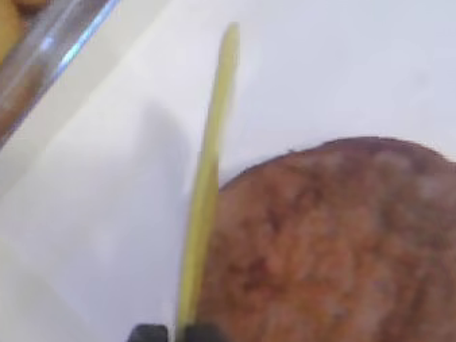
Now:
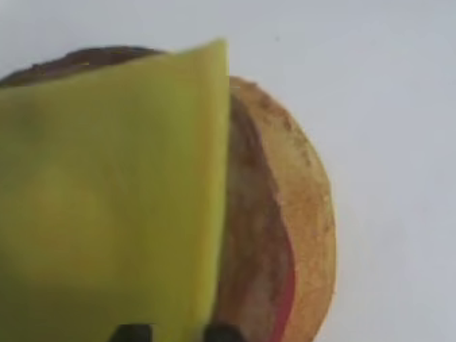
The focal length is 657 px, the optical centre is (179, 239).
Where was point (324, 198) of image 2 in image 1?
out of view
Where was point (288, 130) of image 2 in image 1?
out of view
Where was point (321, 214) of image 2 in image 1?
out of view
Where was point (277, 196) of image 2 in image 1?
out of view
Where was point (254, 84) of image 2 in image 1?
out of view
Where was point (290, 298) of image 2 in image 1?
out of view
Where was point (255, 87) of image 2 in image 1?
out of view
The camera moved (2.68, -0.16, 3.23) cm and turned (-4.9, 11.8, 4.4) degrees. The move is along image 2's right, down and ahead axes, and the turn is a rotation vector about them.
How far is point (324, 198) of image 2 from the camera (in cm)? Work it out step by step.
In image 1: out of view, so can't triangulate
Depth: about 17.1 cm
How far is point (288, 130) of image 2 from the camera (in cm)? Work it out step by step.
In image 1: out of view, so can't triangulate
Depth: about 16.8 cm
